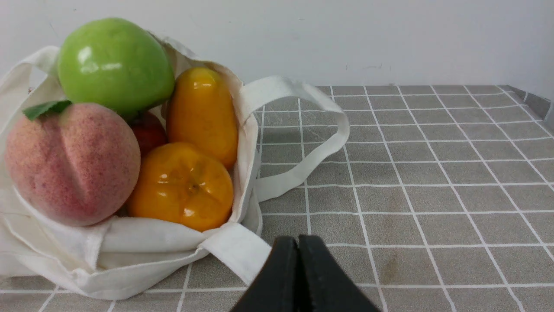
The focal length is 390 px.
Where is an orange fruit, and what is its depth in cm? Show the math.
Pixel: (181, 186)
Opposite edges: (175, 222), (192, 145)
Size in the image = sqrt((192 - 175)^2 + (222 - 145)^2) = 79 px
Actual size: about 6.1 cm
Depth = focal length * actual size / size in the image = 390 * 6.1 / 79 = 30.1 cm
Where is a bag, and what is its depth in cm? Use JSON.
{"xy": [129, 255], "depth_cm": 26.7}
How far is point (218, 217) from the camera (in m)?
0.294
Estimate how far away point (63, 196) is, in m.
0.230
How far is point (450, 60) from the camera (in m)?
0.583
